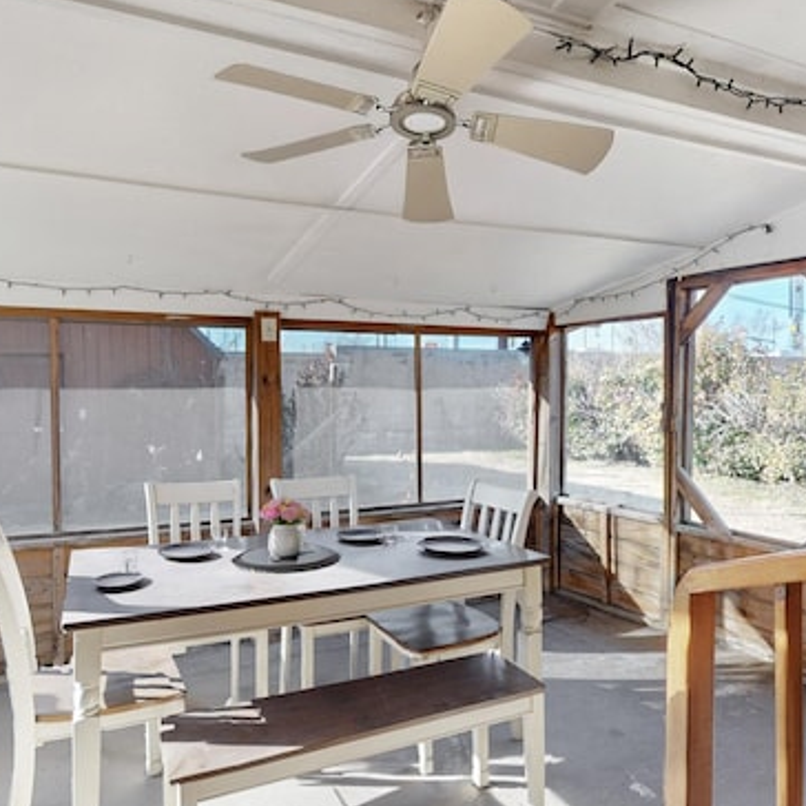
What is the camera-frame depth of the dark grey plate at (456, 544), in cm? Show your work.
Opposite edges: (420, 545), (483, 545)
Actual size across the view ≈ 26.4 cm
Size in the image = 483 - 420 = 63 px
Focal length ≈ 690 px
Depth = focal length * actual size / size in the image = 690 * 26.4 / 63 = 289.1 cm
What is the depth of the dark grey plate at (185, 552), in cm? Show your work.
Opposite edges: (158, 552), (218, 552)
Actual size across the view ≈ 24.2 cm
Size in the image = 218 - 158 = 60 px
Depth = focal length * actual size / size in the image = 690 * 24.2 / 60 = 278.3 cm
